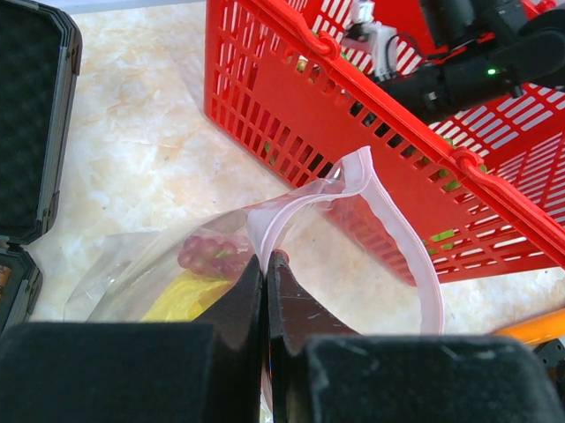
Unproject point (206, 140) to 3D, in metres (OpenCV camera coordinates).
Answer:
(-0.105, -0.097, 0.517)

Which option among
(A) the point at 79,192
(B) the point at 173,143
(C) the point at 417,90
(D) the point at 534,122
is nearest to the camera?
(C) the point at 417,90

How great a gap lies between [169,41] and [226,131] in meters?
0.182

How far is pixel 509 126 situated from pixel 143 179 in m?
0.526

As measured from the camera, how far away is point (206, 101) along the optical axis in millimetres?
493

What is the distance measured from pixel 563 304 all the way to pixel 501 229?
388mm

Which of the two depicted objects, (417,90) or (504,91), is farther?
(417,90)

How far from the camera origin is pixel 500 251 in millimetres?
366

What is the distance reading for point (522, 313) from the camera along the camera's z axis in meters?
0.578

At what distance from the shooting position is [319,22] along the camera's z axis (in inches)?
24.43

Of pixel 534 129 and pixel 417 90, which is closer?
pixel 417 90

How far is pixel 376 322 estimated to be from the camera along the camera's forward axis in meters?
0.492

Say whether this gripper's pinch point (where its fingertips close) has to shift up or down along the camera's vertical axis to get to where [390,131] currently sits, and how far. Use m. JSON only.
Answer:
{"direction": "up", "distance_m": 0.089}

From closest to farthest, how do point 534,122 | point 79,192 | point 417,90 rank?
point 417,90
point 79,192
point 534,122

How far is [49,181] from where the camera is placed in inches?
13.52

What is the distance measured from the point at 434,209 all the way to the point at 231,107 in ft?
0.852

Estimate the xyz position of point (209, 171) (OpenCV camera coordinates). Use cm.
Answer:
(-9.7, -5.3, 50.0)

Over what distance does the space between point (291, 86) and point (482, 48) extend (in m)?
0.173

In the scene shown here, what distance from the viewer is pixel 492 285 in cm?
58.0

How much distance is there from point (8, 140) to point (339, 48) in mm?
306

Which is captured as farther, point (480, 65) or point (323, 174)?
point (323, 174)

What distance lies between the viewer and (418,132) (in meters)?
0.312

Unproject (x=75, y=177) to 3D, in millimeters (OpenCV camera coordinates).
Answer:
(-245, -40, 438)

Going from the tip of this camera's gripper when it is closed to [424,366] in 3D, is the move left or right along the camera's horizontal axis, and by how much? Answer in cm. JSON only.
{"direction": "right", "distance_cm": 1.7}

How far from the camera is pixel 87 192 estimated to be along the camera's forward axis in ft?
1.431

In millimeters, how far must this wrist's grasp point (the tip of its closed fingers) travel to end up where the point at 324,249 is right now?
367

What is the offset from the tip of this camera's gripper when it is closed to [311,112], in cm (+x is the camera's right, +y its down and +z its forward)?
(3.4, -11.9, 23.4)
